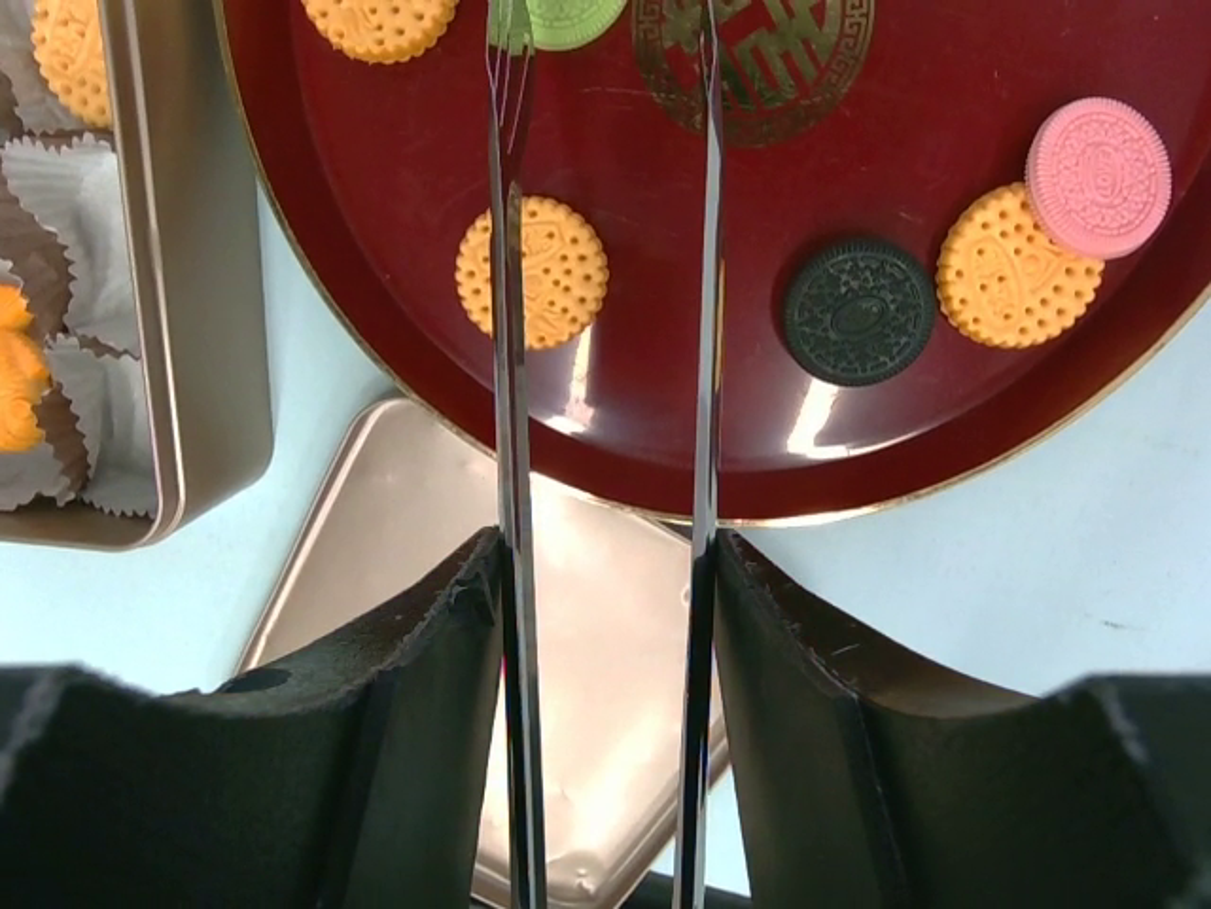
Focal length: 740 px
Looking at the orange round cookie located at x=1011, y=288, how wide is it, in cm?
4.6 cm

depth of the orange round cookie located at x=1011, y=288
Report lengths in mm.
221 mm

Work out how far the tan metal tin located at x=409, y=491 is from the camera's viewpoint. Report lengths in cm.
27.2 cm

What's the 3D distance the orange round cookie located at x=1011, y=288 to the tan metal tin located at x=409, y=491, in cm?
21.1 cm

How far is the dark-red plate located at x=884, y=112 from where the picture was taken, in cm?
21.9 cm

